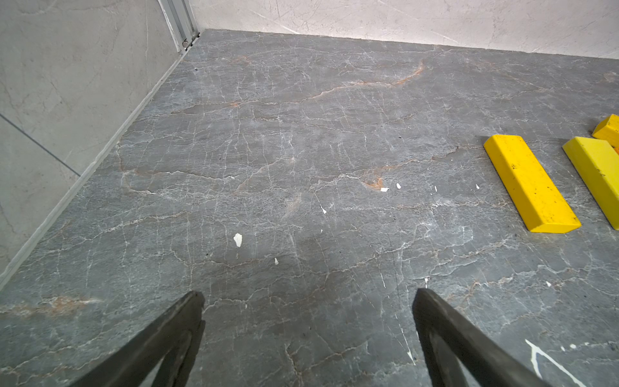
**Question:** how far is the hand from the yellow bar at (531, 183) at the finger tips
Tell me briefly.
**Answer:** The yellow bar at (531, 183) lies roughly 21.4 centimeters from the fingertips.

